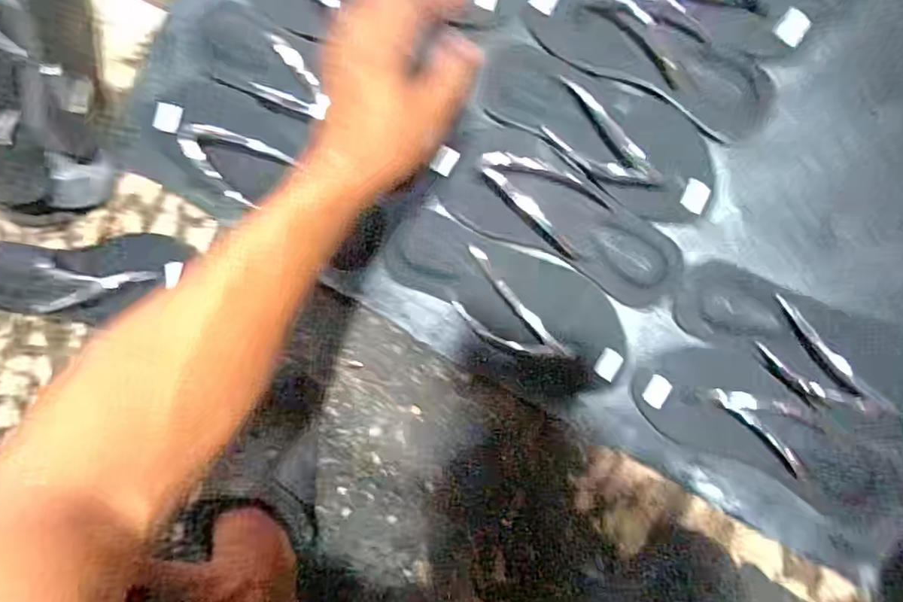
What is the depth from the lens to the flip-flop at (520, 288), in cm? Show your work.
Opposite edges: (410, 219), (614, 382)
Actual span parallel to the image plane ~ 24.0 cm
Span in pixels = sqrt((614 - 410)**2 + (382 - 219)**2) = 261 px
Focal length ~ 590 px
Depth = focal length * actual span / span in pixels = 590 * 24.0 / 261 = 54.3 cm
